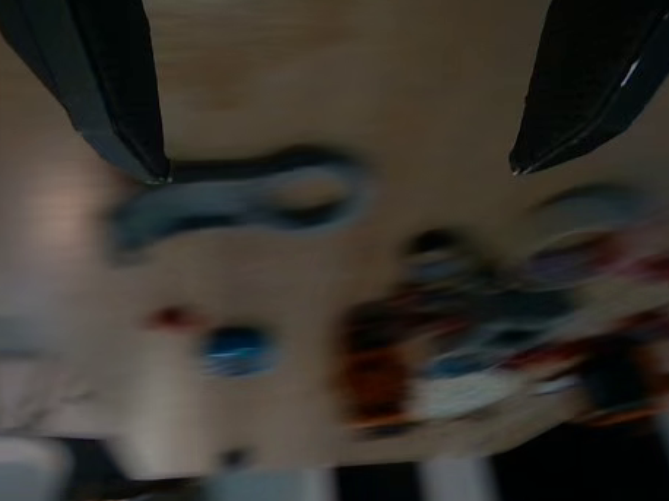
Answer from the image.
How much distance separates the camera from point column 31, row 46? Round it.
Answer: roughly 7 cm
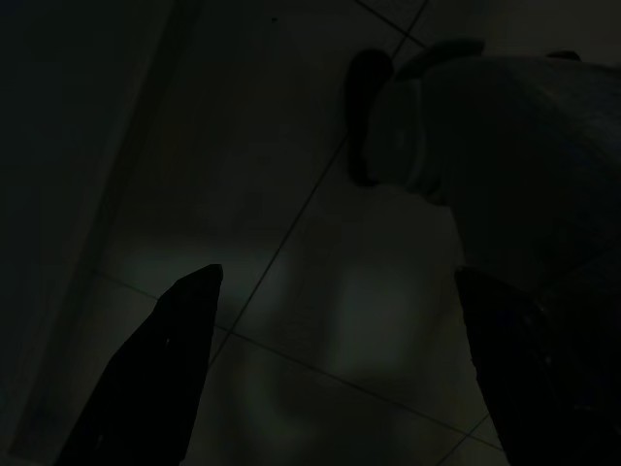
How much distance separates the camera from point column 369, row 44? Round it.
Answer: roughly 51 cm
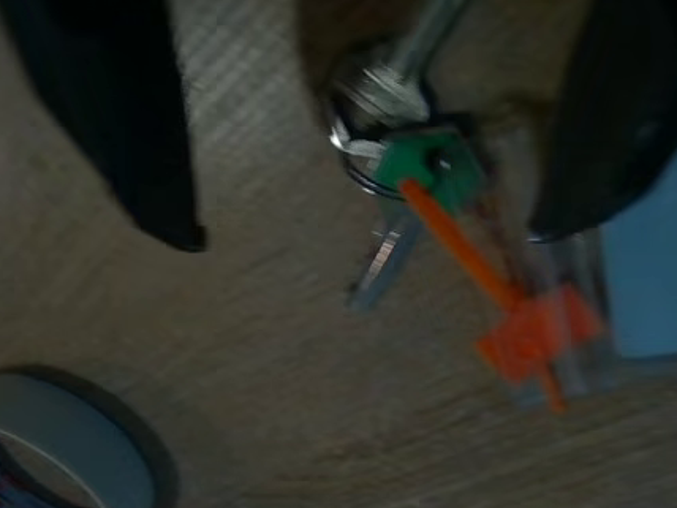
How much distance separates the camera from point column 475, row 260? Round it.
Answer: roughly 13 cm
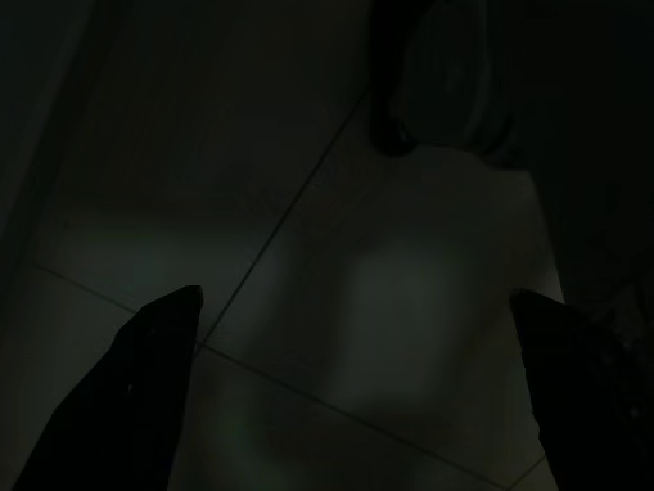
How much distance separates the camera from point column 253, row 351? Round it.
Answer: roughly 67 cm
